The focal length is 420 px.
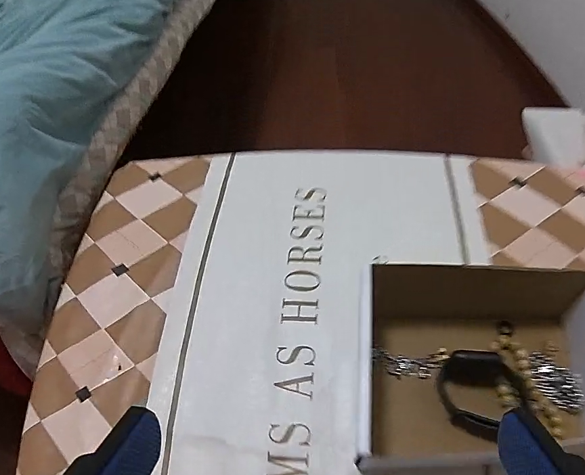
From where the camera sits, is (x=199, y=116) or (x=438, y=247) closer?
(x=438, y=247)

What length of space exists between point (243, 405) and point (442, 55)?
1.563 meters

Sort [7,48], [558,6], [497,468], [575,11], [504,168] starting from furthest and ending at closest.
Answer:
1. [558,6]
2. [575,11]
3. [7,48]
4. [504,168]
5. [497,468]

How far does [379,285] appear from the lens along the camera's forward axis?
0.274 m

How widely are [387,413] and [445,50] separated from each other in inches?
62.52

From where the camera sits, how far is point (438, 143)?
1109mm

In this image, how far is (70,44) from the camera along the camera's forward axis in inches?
18.10

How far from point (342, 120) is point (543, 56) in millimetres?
802

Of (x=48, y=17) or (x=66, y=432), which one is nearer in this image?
(x=66, y=432)

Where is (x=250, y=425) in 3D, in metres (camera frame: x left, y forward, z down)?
(0.031, 0.268, 0.130)

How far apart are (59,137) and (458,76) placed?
1.338 meters

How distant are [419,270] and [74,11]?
681 mm

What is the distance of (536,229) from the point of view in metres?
0.350

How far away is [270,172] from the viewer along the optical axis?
422mm

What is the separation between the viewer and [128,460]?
0.087m

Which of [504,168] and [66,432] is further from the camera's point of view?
[504,168]

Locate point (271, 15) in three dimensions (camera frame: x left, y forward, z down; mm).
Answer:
(119, 1785, -1066)

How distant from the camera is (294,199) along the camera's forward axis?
15.58 inches

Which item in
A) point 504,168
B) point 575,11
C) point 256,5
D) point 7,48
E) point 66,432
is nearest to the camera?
point 66,432

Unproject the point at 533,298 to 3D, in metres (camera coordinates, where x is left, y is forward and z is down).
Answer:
(-0.179, 0.270, 0.042)

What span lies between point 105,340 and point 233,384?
0.402 feet

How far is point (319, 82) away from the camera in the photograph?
134.2 cm

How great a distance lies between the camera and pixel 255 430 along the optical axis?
26.5 centimetres
